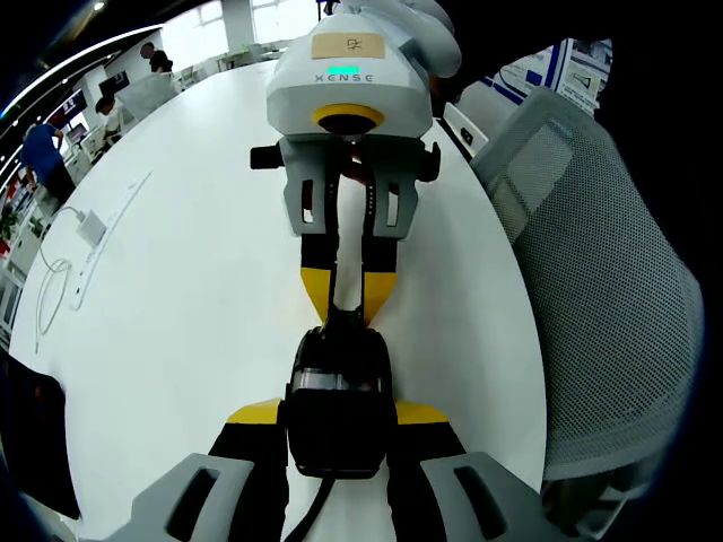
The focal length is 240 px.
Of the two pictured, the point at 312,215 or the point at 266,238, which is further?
the point at 266,238

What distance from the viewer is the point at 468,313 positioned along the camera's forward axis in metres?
0.193

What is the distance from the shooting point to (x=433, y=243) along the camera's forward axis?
22.7cm

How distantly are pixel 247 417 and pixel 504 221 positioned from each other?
0.358 meters

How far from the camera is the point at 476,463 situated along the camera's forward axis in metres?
0.050

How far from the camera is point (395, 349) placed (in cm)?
17.8

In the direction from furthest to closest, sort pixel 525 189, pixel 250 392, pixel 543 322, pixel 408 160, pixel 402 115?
pixel 525 189 > pixel 543 322 > pixel 250 392 > pixel 408 160 > pixel 402 115

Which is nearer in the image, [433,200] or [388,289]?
[388,289]

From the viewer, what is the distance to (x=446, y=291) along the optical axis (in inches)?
7.96

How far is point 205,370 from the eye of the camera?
165mm

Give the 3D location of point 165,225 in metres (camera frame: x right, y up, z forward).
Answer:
(-0.239, 0.079, 0.242)

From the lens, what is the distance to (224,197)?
10.27 inches

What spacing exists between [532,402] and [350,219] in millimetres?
256

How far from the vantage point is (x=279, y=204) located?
25.0cm

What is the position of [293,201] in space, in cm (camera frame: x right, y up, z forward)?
(-3.5, 5.4, 14.5)

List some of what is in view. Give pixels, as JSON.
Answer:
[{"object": "grey mesh chair", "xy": [599, 283]}]

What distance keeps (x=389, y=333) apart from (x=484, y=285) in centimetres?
10.9

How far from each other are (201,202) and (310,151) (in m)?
0.209
